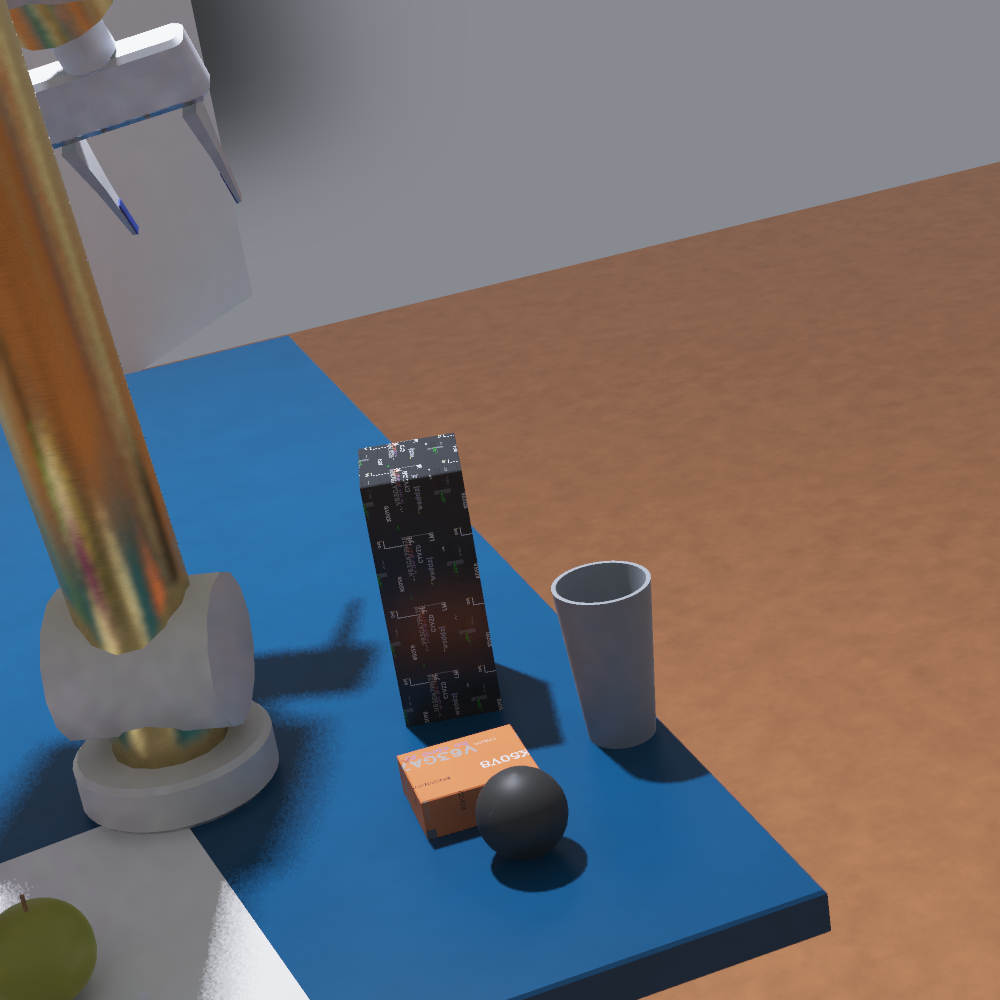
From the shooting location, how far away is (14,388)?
1.083 metres

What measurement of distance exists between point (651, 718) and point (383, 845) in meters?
0.201

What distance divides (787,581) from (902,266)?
6.920 ft

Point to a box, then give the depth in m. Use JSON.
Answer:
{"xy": [457, 777], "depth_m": 1.167}

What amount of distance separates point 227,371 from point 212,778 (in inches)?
40.66

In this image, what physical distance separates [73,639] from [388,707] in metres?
0.246

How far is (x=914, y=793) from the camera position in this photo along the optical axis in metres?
2.816

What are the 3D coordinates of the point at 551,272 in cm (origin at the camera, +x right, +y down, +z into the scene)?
(16.6, -73.5, 592.9)

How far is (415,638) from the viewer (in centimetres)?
127.3

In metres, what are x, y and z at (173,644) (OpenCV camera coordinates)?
(-0.210, 0.093, 1.182)

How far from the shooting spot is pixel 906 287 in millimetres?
5201

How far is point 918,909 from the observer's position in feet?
8.358

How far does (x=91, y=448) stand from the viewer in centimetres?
110.8

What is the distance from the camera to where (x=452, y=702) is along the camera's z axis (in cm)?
129.3

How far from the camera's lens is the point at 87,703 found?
1.195 metres

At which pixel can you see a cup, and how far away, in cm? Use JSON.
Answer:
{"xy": [610, 648], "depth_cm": 118.9}

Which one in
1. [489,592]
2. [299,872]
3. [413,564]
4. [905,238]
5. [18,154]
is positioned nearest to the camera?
[18,154]

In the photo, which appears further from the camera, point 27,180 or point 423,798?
point 423,798

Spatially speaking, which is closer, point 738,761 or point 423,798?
point 423,798
